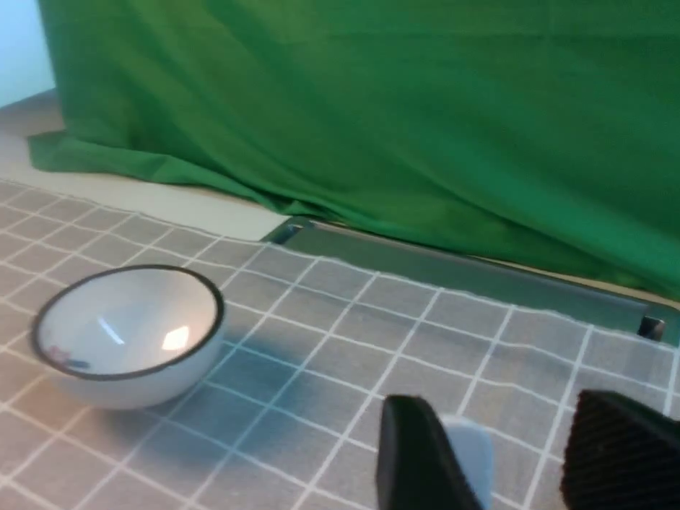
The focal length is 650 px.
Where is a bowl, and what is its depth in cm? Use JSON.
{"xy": [129, 327], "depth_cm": 41.4}
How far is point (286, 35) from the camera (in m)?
0.522
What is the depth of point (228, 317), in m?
0.461
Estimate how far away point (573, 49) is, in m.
0.412
